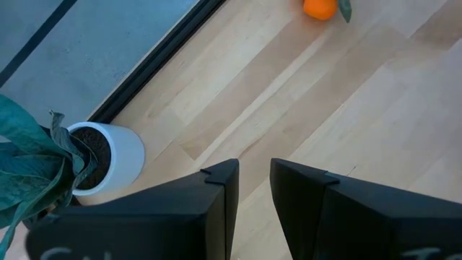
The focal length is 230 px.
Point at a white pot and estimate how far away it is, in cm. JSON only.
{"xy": [125, 144], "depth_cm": 31.0}
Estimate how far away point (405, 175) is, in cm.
31.0
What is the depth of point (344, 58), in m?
0.338
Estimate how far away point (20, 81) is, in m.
1.305
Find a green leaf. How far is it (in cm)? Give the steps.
Pixel: (19, 127)
Endpoints: (16, 145), (35, 121)
Size in pixels = sqrt((35 - 16)^2 + (145 - 121)^2) = 31 px
True size ≈ 3.0 cm
Distance = focal length * true size / size in pixels = 230 * 3.0 / 31 = 22.3 cm
